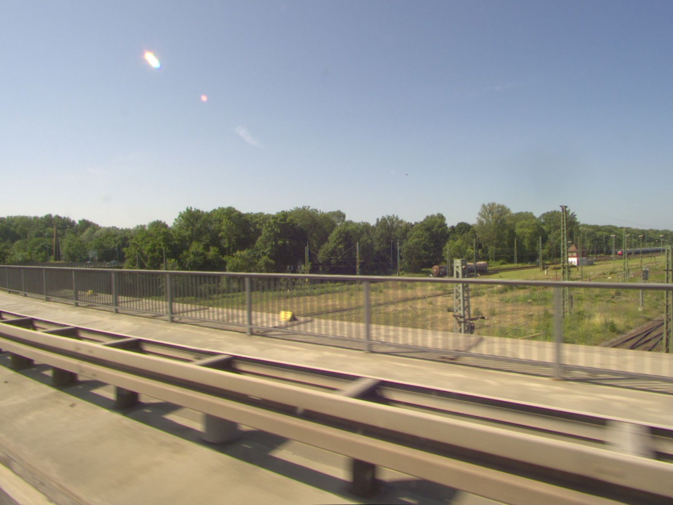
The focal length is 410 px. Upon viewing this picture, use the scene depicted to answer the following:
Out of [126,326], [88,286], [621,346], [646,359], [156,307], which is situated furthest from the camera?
[621,346]

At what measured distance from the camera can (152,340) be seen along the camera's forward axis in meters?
6.78

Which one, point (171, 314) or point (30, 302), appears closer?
point (171, 314)

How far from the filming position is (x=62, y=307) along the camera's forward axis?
11.1 m

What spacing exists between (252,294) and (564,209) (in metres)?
53.4

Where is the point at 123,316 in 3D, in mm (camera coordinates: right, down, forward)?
(-4678, 1353, 9403)

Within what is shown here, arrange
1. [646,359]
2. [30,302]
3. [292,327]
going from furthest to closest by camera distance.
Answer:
[646,359] > [30,302] > [292,327]

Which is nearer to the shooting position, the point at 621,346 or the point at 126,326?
the point at 126,326

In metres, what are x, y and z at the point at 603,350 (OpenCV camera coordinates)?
(25.14, 8.90, 37.26)

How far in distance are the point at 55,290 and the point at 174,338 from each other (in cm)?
797

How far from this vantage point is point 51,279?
12770mm

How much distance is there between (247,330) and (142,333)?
1.81 meters

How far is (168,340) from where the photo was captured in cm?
677

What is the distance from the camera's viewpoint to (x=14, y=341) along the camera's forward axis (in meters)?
4.74

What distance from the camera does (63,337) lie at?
15.6 feet

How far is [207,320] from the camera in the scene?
7618mm

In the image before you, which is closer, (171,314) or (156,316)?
(171,314)

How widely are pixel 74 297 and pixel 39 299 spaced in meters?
2.81

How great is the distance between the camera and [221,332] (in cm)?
718

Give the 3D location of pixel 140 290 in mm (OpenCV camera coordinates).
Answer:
(-4225, 798, 9208)

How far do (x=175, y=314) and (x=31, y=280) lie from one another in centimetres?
801

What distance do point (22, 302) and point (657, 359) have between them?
1683 inches

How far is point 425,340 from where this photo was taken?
42.7 m
